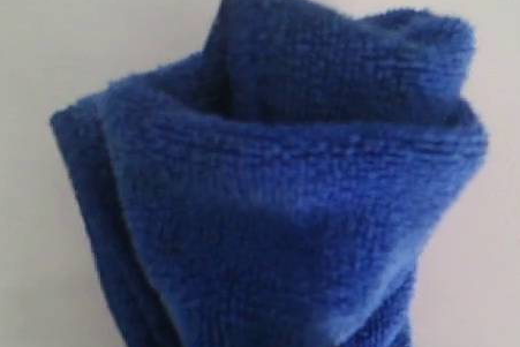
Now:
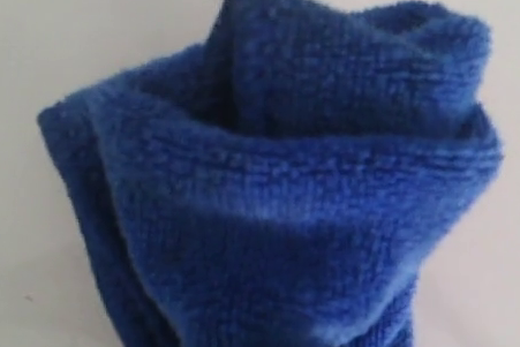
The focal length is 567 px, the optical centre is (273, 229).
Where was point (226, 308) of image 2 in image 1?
moved
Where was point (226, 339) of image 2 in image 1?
moved
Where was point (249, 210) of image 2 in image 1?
moved
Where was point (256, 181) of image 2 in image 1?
moved
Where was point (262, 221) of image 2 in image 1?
moved
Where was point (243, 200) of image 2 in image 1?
moved
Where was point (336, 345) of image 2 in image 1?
on the gripper
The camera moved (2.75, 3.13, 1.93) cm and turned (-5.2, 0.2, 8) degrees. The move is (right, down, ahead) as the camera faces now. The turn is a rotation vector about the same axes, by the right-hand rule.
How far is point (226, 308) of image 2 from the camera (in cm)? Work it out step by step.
In image 1: it moved, so can't triangulate
Estimated depth ≈ 8.1 cm
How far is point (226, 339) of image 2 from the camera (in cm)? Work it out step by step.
In image 1: it moved, so can't triangulate
Estimated depth ≈ 8.0 cm
